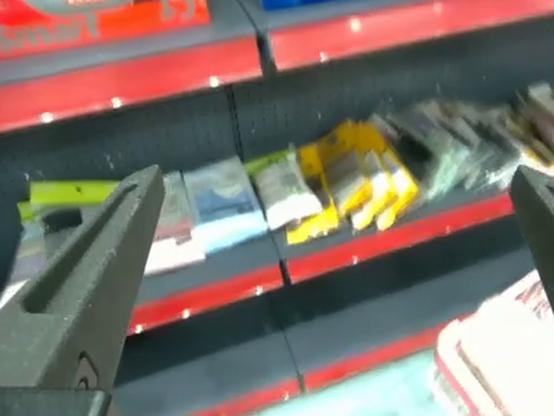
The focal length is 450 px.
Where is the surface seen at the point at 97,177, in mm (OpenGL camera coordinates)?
(-356, 60, -916)

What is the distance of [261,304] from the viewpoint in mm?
1170

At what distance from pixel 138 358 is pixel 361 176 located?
69.9 centimetres

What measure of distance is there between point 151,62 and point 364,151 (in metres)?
0.492

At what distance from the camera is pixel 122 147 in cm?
88.6

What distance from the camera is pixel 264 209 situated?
828 millimetres

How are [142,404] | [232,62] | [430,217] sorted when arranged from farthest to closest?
[142,404]
[430,217]
[232,62]

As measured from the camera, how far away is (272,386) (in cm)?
105.1

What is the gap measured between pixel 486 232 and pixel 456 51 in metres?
0.551

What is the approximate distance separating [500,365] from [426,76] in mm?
699

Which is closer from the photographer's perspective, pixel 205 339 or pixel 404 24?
pixel 404 24

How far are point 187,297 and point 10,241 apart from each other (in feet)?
1.295

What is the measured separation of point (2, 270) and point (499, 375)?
2.745 ft

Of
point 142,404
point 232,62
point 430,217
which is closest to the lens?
point 232,62

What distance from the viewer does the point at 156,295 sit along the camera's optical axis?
0.773 meters

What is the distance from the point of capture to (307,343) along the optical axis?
1.100m

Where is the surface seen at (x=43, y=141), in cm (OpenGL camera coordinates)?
(-42.6, 12.1, -84.5)

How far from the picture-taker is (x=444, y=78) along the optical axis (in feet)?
3.189

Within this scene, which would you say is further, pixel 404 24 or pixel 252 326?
pixel 252 326

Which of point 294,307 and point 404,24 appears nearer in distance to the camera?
point 404,24

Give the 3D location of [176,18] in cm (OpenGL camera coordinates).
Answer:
(-11.2, 21.0, -50.6)

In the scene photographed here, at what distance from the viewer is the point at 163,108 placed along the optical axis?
2.798 feet

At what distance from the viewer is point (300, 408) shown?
112.2 cm
